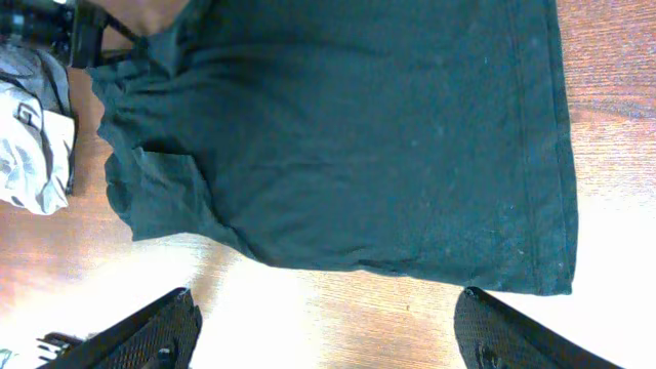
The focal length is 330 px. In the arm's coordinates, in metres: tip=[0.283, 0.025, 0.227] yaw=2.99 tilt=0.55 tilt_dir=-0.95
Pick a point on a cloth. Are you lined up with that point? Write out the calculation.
Cloth: pixel (335, 132)
Spot straight below the gripper: (424, 210)
Offset right in the picture ≈ -0.089 m
Offset up in the picture ≈ 0.075 m
Picture right, in the arm's axes = (cos(yaw), sin(yaw)) = (cos(2.99), sin(2.99)) = (-0.989, 0.151)
Picture up, in the arm's axes = (-sin(yaw), cos(yaw)) = (-0.151, -0.989)
Move = offset right · picture right + offset up · picture up = -0.089 · (-0.989, 0.151) + 0.075 · (-0.151, -0.989) = (0.077, -0.088) m
Target = tip + move = (0.283, 0.025) + (0.077, -0.088) = (0.360, -0.063) m
Length of the move = √(0.077² + (-0.088)²) = 0.117 m
Lined up (within 0.02 m)? 0.117 ≥ 0.02, so no
